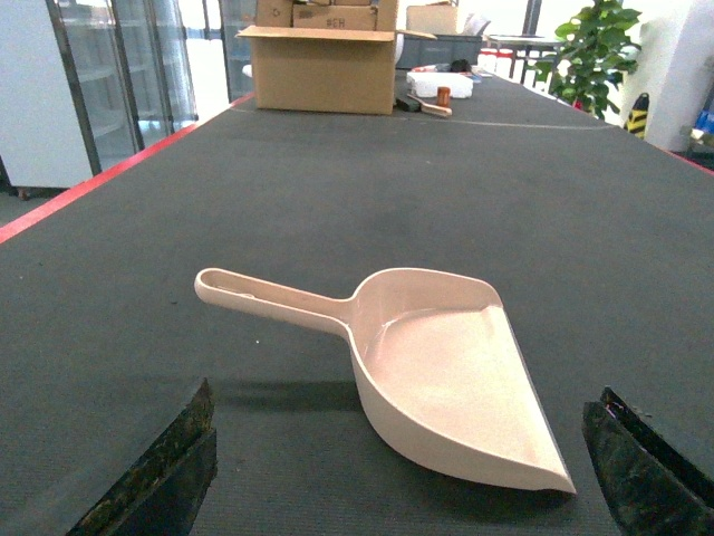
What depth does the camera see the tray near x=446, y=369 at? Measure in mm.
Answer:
408 mm
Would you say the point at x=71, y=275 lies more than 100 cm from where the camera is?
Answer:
nope
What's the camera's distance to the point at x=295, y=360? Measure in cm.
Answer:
41.7 cm
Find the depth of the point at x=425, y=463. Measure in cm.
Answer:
31.2 cm
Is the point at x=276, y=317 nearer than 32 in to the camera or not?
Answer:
yep
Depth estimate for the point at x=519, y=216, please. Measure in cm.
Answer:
72.9 cm
